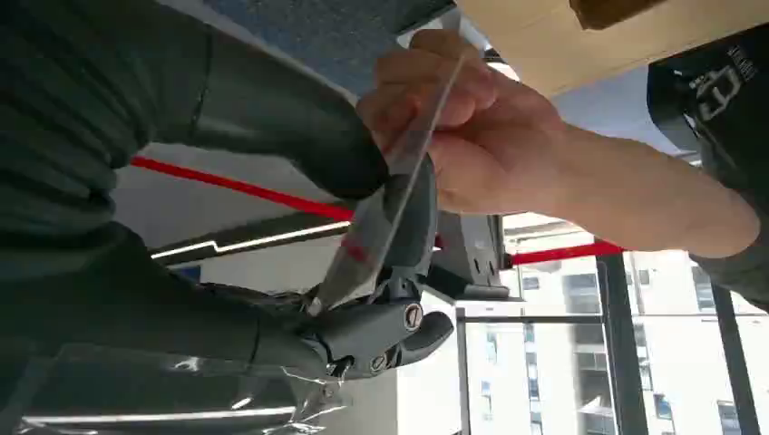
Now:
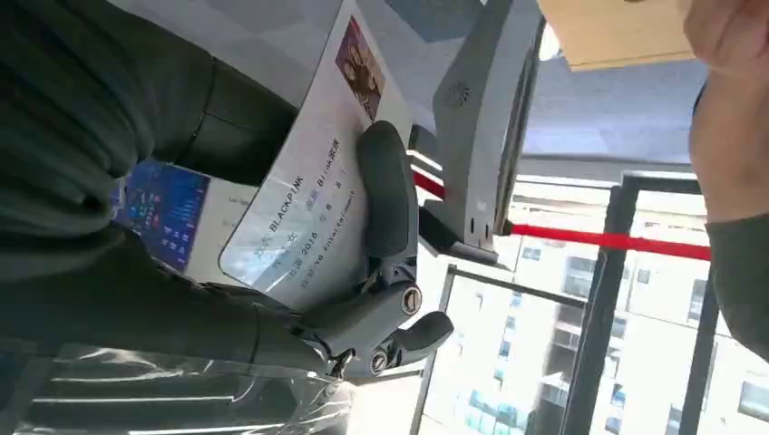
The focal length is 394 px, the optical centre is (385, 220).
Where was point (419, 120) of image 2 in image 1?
hidden
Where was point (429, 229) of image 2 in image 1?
[438, 280]
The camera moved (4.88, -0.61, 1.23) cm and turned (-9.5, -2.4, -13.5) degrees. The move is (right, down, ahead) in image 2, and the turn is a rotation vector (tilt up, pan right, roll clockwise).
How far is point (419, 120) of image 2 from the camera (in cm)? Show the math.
Same point in image 1: hidden, so can't triangulate
Estimated depth ~ 311.7 cm
